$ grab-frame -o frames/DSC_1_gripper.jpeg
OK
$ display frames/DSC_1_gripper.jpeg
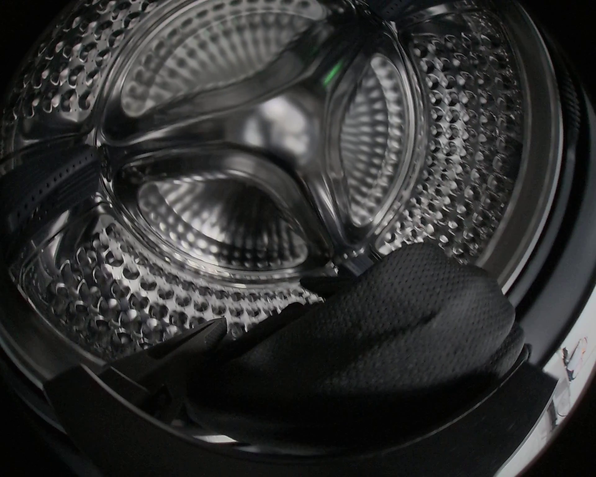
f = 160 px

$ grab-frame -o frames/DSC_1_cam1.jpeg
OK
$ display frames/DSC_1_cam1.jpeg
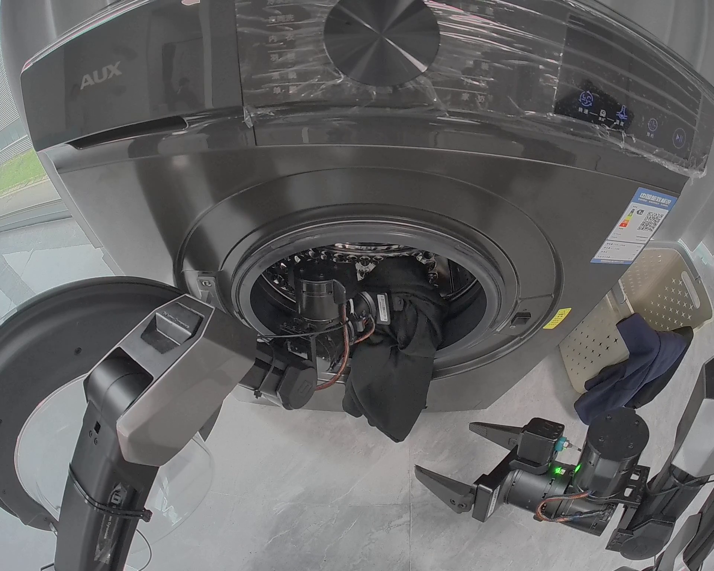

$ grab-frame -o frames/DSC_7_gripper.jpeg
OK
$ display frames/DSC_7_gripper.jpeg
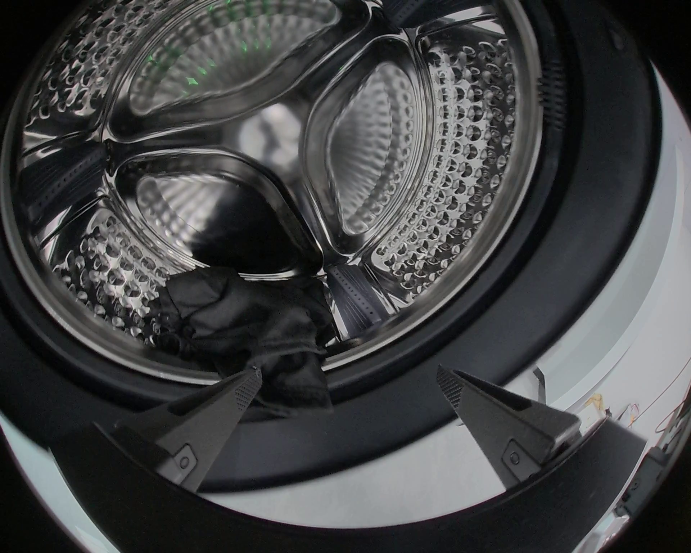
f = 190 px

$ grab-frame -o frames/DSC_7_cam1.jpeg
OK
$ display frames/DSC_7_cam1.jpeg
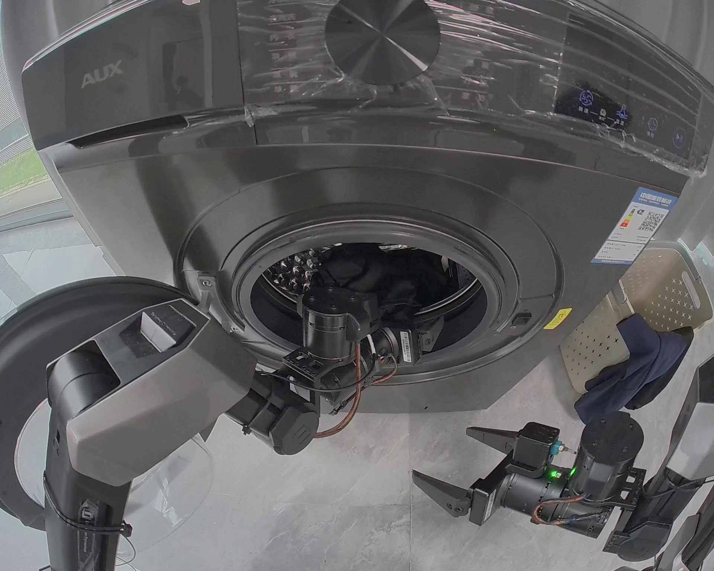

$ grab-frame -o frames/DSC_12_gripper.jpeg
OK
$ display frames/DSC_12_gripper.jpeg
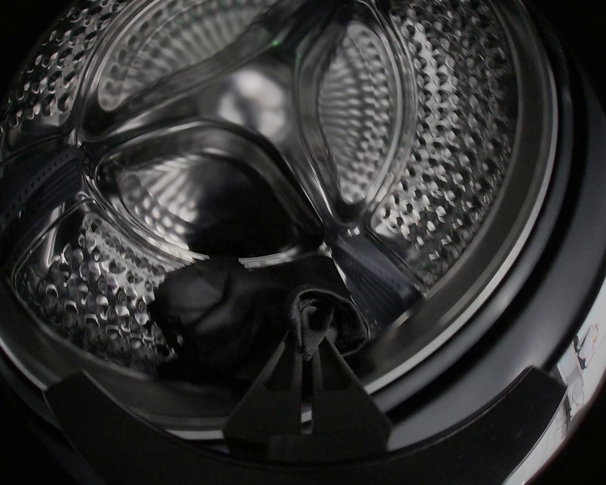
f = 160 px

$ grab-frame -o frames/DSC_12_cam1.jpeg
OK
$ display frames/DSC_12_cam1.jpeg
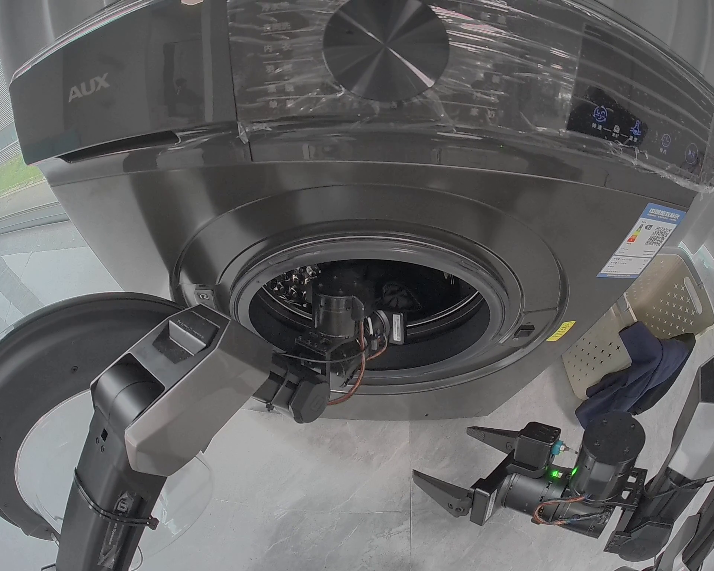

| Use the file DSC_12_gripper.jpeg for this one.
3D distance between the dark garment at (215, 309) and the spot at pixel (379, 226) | 27 cm |
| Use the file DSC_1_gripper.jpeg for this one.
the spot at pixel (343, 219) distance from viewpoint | 26 cm |
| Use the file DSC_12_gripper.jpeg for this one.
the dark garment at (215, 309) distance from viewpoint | 14 cm |
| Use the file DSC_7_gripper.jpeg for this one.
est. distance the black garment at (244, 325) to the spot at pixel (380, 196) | 30 cm |
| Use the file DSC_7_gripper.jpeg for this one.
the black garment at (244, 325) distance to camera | 17 cm |
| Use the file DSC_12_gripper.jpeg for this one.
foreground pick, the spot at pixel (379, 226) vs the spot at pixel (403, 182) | The spot at pixel (403, 182) |
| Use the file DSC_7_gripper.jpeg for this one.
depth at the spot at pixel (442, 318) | 14 cm |
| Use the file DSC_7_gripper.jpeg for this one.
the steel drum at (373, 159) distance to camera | 27 cm |
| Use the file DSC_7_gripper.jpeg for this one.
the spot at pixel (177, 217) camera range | 21 cm |
